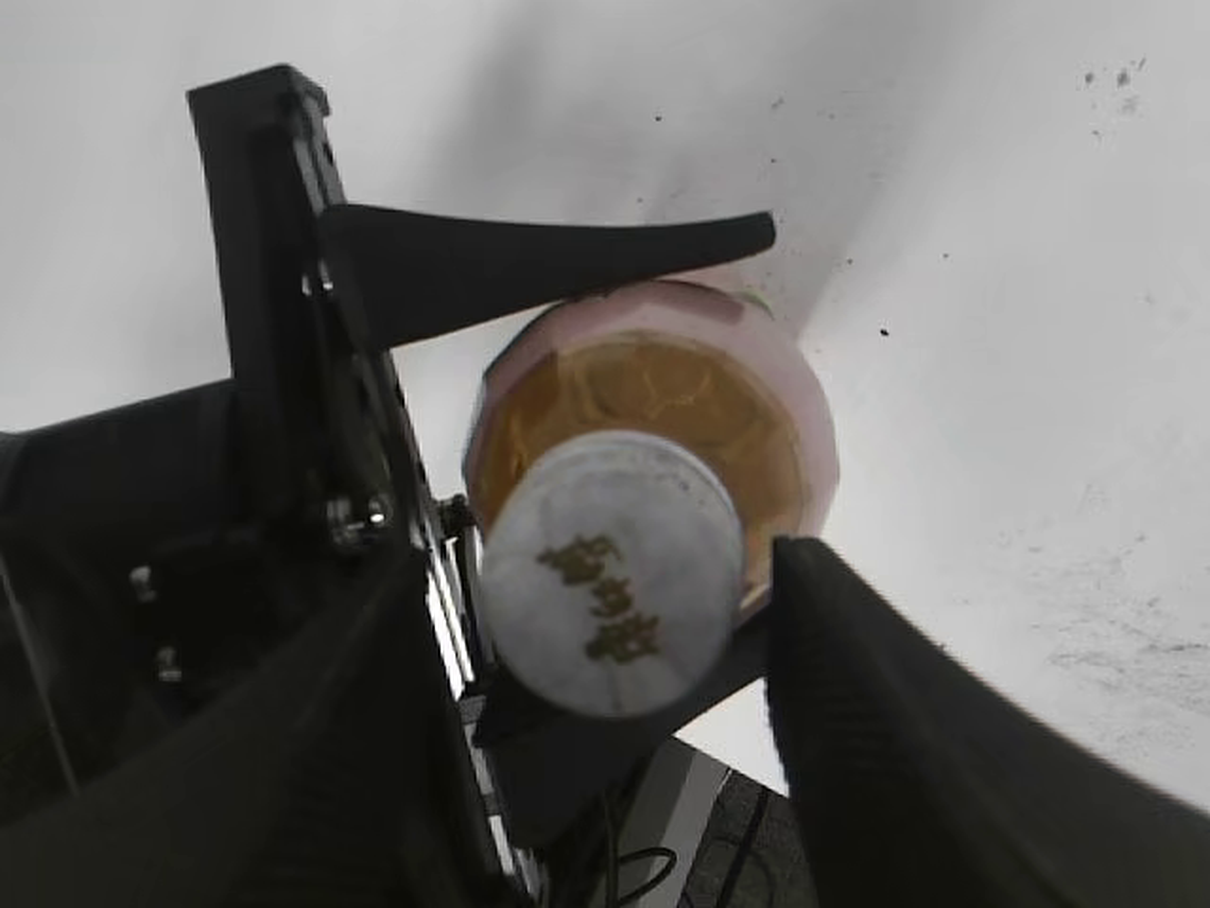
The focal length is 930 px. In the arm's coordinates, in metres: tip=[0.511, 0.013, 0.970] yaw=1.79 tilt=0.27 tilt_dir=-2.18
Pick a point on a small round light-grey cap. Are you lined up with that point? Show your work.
Small round light-grey cap: pixel (609, 566)
Spot straight below the gripper: (697, 368)
Error right in the picture: about 0.006 m (measured parallel to the ground, though from here the point appears left of the landing spot)
Error up in the picture: about 0.018 m (measured parallel to the ground, though from here the point appears below the landing spot)
Picture right, in the arm's axes = (cos(yaw), sin(yaw)) = (cos(1.79), sin(1.79)) = (-0.217, 0.976)
Picture up, in the arm's axes = (-sin(yaw), cos(yaw)) = (-0.976, -0.217)
Move = error right * picture right + error up * picture up = 0.006 * (-0.217, 0.976) + 0.018 * (-0.976, -0.217) = (-0.019, 0.002) m
Goal = tip + move = (0.511, 0.013) + (-0.019, 0.002) = (0.492, 0.015) m
Distance to move = sqrt((-0.019)^2 + 0.002^2) = 0.019 m
Lined up (within 0.02 m)? 0.019 < 0.02, so yes
